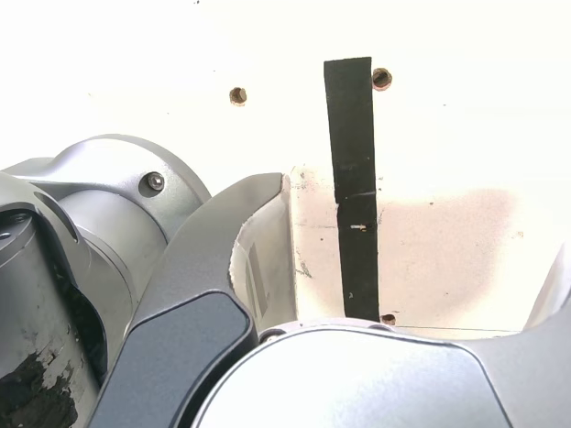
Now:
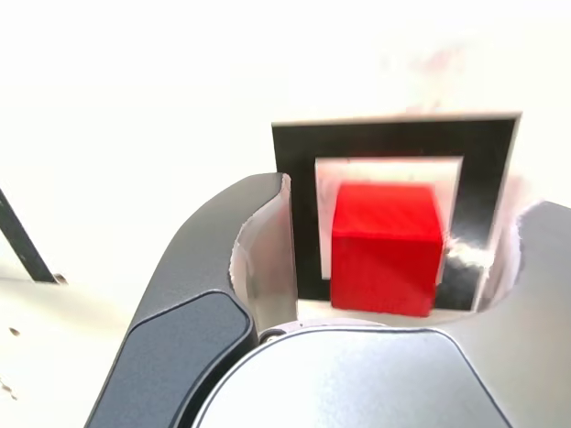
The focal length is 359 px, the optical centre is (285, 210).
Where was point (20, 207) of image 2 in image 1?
[390, 236]
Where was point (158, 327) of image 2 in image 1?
on the gripper
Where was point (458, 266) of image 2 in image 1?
out of view
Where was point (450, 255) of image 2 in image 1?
out of view
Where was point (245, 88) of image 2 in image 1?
out of view
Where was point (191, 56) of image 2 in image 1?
out of view
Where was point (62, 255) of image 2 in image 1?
[412, 291]
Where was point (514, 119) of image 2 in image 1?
out of view
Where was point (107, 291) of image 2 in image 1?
[449, 333]
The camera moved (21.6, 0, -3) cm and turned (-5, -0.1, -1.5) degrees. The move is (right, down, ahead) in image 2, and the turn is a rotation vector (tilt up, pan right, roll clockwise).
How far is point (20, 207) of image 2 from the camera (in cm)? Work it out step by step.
Match in image 1: (390, 236)
Lens distortion: small
With the camera's turn undone = (390, 236) rotated by (5, 0.1, 1.5) degrees = (390, 207)
Parallax in x = 390 - 20 = 370 px
Pixels from centre = 390 - 285 = 105 px
Depth = (focal length × move right - pixels from centre × move ahead) / parallax = (359 × 21.6 - 105 × (-3)) / 370 = (7754.4 - (-315)) / 370 = 8069.4 / 370 = 21.8 cm
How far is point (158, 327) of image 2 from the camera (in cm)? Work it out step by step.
Match in image 1: it moves with the camera, so can't triangulate
Depth ≈ 6.8 cm
